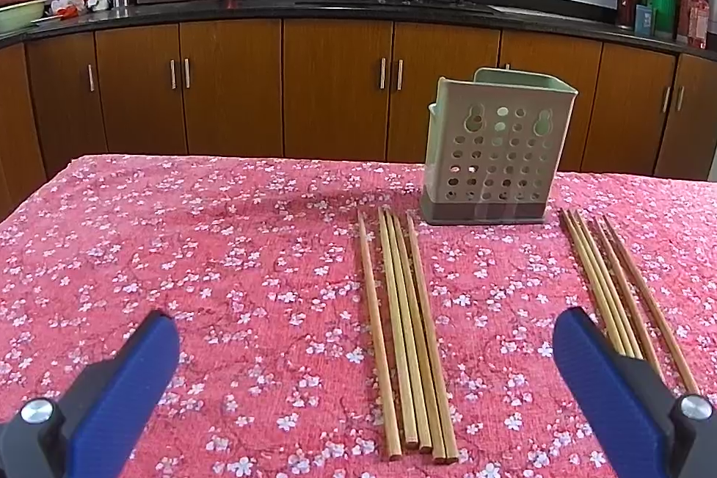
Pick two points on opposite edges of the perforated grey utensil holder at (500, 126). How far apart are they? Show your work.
Real size ≈ 15.7 cm
Opposite edges: (492, 223), (506, 70)
Size in pixels = √((506 - 492)² + (223 - 70)²) = 154 px
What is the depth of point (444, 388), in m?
0.25
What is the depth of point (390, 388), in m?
0.25
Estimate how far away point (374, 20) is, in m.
1.46
